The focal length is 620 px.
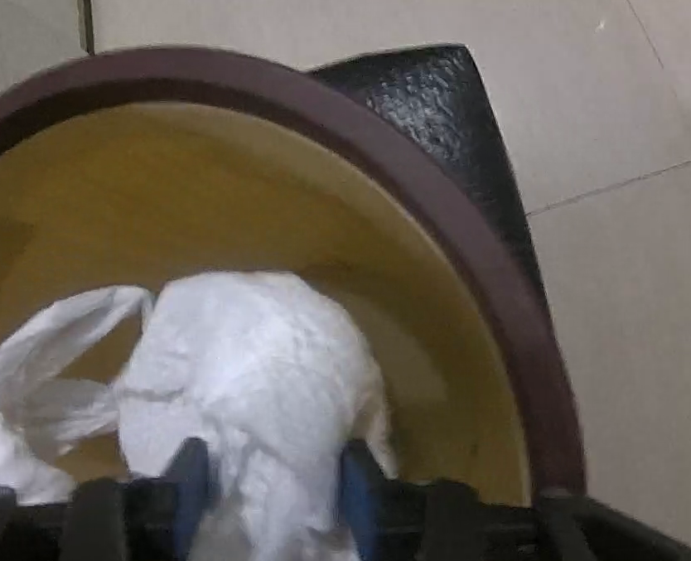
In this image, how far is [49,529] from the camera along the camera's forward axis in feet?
0.253

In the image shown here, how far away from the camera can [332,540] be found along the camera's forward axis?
11.8 centimetres

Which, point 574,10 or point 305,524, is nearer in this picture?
point 305,524

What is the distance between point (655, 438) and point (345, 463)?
1.911 feet

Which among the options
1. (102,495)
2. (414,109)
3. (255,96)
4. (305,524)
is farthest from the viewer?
(414,109)

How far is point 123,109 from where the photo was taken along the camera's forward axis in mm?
168

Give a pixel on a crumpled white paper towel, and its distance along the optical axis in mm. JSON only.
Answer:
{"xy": [267, 373], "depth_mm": 131}

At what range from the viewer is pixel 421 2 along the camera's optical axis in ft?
2.186

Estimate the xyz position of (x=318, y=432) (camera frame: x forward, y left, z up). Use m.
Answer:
(0.124, 0.005, -0.031)

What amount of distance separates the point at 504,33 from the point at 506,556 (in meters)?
0.665

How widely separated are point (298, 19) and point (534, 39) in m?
0.278

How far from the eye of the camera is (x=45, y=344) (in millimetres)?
143

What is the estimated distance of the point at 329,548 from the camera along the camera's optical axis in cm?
11.9

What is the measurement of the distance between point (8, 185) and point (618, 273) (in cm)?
58.1

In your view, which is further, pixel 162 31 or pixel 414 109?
pixel 162 31

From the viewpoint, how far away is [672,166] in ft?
1.964

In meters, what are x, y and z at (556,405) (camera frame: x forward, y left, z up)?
(0.121, -0.044, -0.025)

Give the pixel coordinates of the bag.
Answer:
[2, 423]

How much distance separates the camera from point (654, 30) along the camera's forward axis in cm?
61.1
